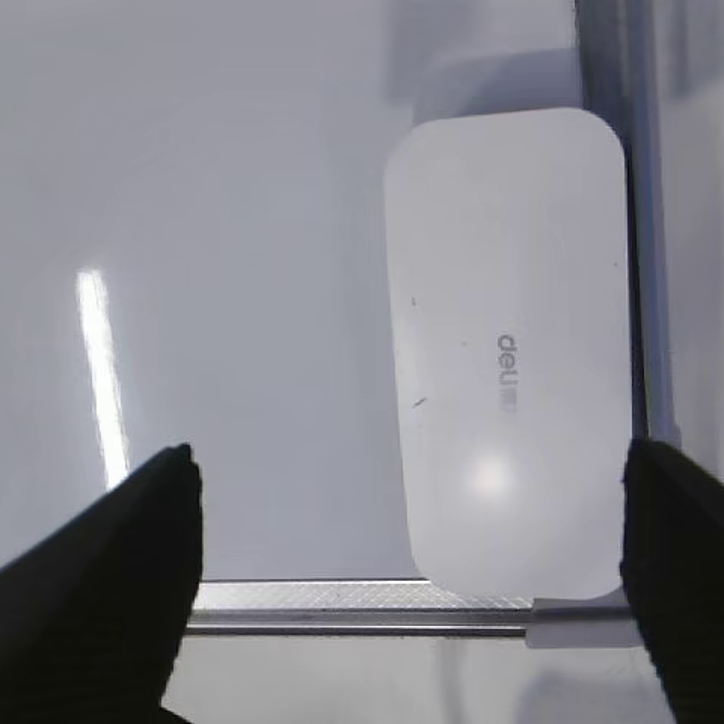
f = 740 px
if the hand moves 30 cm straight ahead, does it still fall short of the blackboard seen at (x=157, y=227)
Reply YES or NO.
NO.

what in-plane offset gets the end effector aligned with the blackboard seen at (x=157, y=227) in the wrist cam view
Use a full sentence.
The gripper is lined up with the blackboard seen at (x=157, y=227) once it moves 8 cm left and 1 cm up.

